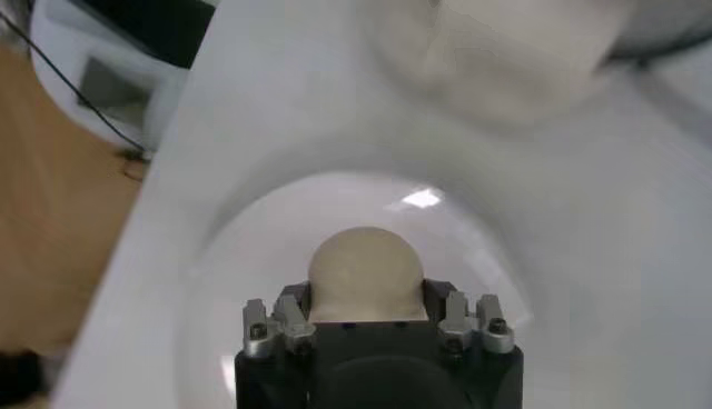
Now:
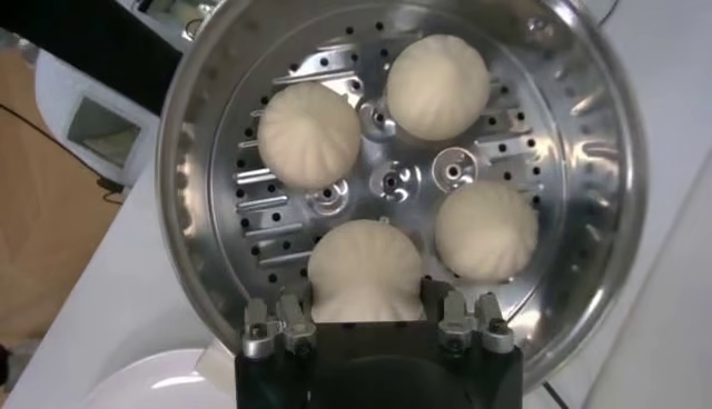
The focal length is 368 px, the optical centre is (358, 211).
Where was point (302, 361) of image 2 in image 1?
on the gripper
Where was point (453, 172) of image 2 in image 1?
out of view
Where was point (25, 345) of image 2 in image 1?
[54, 352]
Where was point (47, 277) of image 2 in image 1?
[67, 277]
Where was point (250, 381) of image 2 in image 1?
on the gripper
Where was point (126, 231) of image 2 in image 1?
[211, 72]
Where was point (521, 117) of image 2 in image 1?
out of view
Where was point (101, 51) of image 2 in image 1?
out of view
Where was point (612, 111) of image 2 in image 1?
out of view
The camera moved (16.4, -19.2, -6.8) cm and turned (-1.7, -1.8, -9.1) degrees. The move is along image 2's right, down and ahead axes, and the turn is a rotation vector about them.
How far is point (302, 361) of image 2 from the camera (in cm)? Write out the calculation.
Match in image 1: it moves with the camera, so can't triangulate
Depth ~ 13.7 cm
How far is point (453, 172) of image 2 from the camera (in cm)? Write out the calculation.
Match in image 1: out of view, so can't triangulate
Depth ~ 28.9 cm
